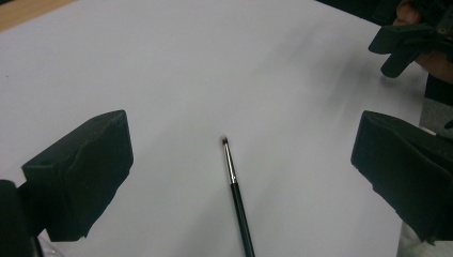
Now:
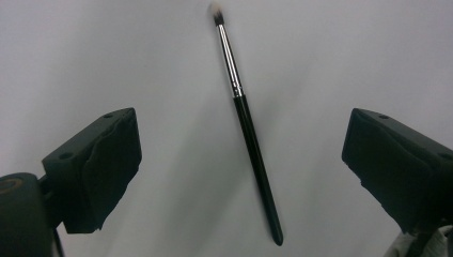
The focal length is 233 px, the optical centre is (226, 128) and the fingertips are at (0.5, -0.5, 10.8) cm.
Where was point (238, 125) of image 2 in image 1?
[232, 202]
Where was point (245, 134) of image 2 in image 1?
[236, 208]
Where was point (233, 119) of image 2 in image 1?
[229, 198]
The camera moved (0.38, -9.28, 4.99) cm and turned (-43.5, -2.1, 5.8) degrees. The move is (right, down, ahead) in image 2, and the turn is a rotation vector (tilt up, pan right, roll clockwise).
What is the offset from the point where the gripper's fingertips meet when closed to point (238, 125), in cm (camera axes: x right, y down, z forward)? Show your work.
In image 1: (232, 202)
Lens distortion: small
Without the rotation = (232, 202) rotated by (43.5, 2.1, -5.8) degrees = (240, 14)
Disparity in y = 14 - 125 = -111 px
Pixels from centre = 14 - 128 = -114 px
Depth = (focal length × move down - pixels from centre × move ahead) / disparity = (233 × (-9.28) - (-114) × 4.99) / (-111) = (-2162.24 - (-568.86)) / (-111) = -1593.38 / (-111) = 14.4 cm
Right of the camera = (x - centre x) × depth / focal length = (238 - 226) × 14.4 / 233 = 0.7 cm
Down from the camera = (y - centre y) × depth / focal length = (125 - 128) × 14.4 / 233 = -0.2 cm
Offset = (right, down, depth) - fingertips = (0.7, -0.2, 14.4) - (0.5, -0.5, 10.8) = (0.2, 0.3, 3.6) cm
Would the fingertips close on that exact spot? no
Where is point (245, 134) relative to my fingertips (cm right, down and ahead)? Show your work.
In image 1: (236, 208)
Lens distortion: small
Without the rotation = (236, 208) rotated by (43.5, 2.1, -5.8) degrees = (244, 20)
Disparity in y = 20 - 134 = -114 px
Pixels from centre = 20 - 128 = -108 px
Depth = (focal length × move down - pixels from centre × move ahead) / disparity = (233 × (-9.28) - (-108) × 4.99) / (-114) = (-2162.24 - (-538.92)) / (-114) = -1623.32 / (-114) = 14.2 cm
Right of the camera = (x - centre x) × depth / focal length = (245 - 226) × 14.2 / 233 = 1.2 cm
Down from the camera = (y - centre y) × depth / focal length = (134 - 128) × 14.2 / 233 = 0.4 cm
Offset = (right, down, depth) - fingertips = (1.2, 0.4, 14.2) - (0.5, -0.5, 10.8) = (0.7, 0.9, 3.4) cm
Would the fingertips close on that exact spot? no
